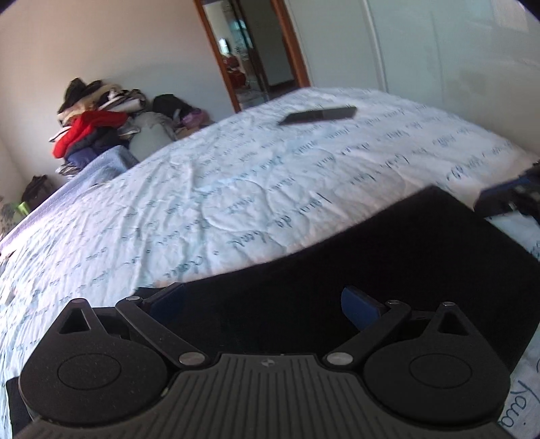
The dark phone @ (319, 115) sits 469 mm from the camera.
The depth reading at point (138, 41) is 1728 mm.
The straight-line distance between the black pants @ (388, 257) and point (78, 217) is 675 mm.
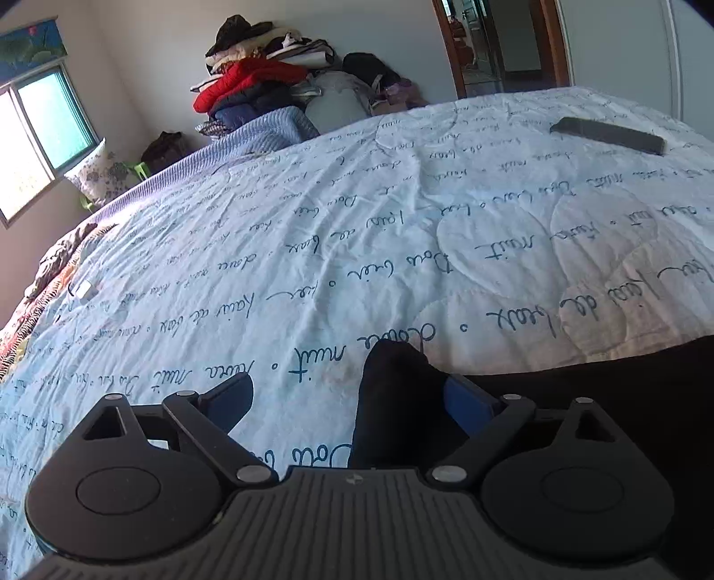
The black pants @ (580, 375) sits 133 mm from the camera.
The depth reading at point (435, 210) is 277 mm.
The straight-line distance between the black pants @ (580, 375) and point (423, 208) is 198 mm.
